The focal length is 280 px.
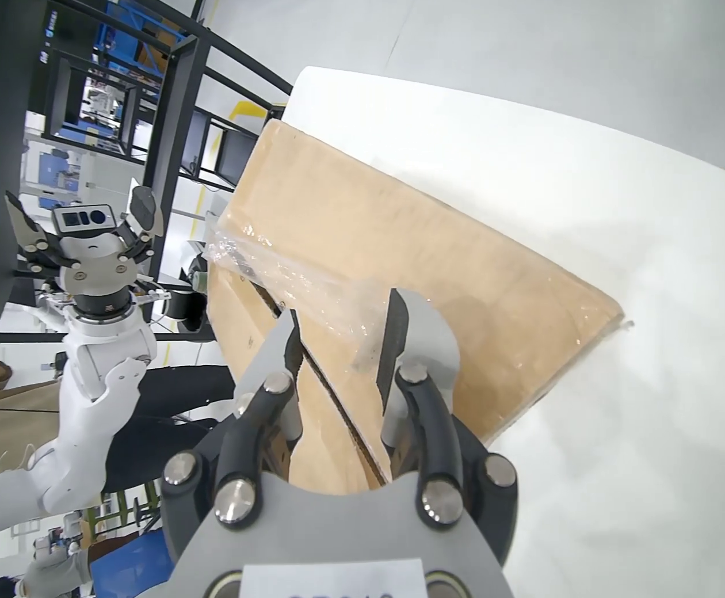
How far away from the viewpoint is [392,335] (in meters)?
0.10

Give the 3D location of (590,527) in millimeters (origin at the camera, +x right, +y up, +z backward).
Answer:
(182, -183, -211)

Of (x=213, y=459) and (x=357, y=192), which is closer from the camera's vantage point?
(x=213, y=459)

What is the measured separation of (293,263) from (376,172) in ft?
0.28

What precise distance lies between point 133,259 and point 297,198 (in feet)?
0.74

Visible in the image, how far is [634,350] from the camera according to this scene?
0.20 meters

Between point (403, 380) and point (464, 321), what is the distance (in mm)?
54

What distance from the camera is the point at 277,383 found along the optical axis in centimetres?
8.2

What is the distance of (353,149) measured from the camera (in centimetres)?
42.1

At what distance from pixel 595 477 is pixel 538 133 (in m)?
0.29

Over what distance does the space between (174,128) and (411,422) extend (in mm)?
804

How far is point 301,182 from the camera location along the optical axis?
0.717 feet

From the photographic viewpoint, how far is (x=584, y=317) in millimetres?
98

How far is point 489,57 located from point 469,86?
0.10 meters

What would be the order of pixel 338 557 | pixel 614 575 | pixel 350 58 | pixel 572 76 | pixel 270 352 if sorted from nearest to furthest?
pixel 338 557 < pixel 270 352 < pixel 614 575 < pixel 572 76 < pixel 350 58

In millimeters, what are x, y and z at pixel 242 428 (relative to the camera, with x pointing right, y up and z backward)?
(-31, -33, -68)

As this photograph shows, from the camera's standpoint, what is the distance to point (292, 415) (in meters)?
0.08

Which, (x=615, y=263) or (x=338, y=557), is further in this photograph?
(x=615, y=263)

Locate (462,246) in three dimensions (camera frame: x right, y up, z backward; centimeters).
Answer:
(4.5, 2.3, -13.0)

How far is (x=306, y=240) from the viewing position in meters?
0.21

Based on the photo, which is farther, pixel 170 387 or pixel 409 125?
pixel 170 387

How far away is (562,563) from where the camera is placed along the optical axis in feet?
0.72

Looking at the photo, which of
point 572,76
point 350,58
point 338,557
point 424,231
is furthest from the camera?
point 350,58
